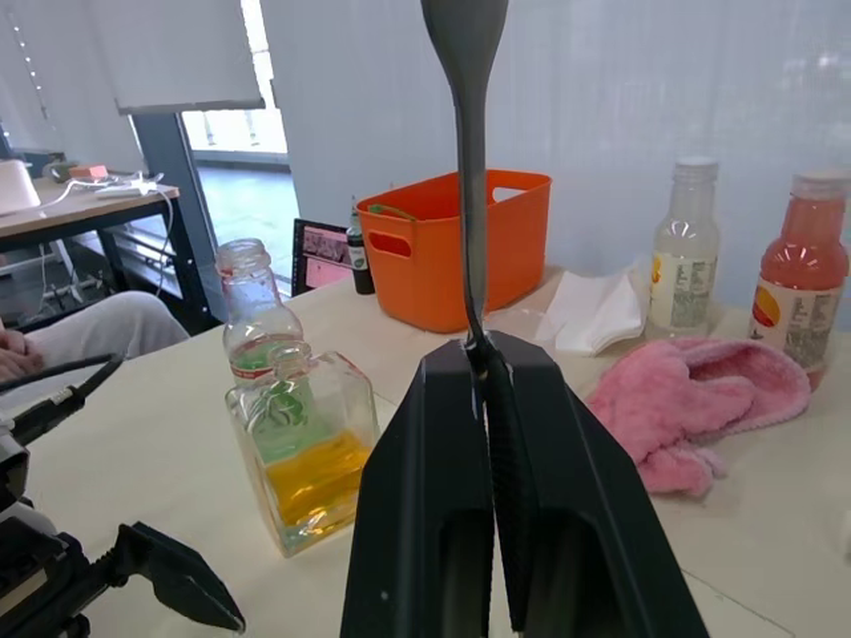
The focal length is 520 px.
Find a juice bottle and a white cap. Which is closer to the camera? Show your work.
Juice bottle: at (805, 262), depth ≈ 42.4 cm
White cap: at (696, 166), depth ≈ 48.4 cm
Comparison: 42.4 < 48.4
Closer: juice bottle
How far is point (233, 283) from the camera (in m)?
0.386
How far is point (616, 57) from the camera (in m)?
0.739
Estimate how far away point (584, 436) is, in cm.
6.7
